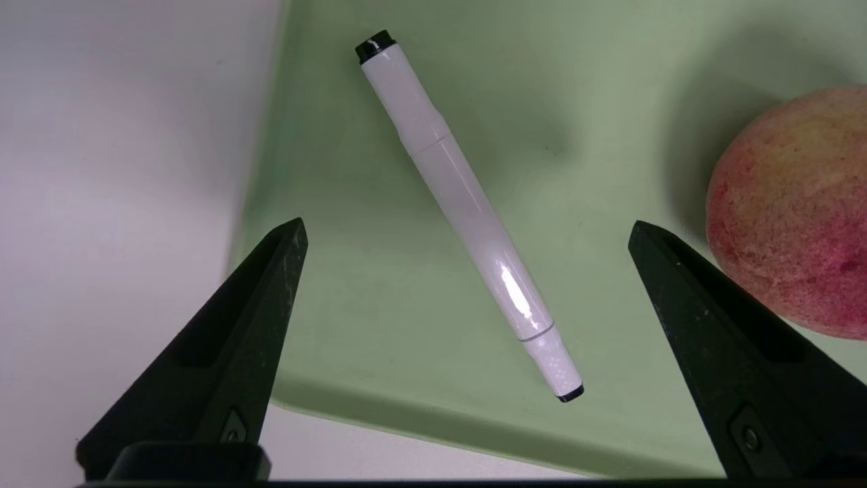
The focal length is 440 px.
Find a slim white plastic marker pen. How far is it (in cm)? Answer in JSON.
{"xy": [429, 141], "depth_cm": 14.0}
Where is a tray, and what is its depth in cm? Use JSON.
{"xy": [597, 95], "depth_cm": 14.8}
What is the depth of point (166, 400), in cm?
6.7
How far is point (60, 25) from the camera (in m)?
0.14
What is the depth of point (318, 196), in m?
0.15
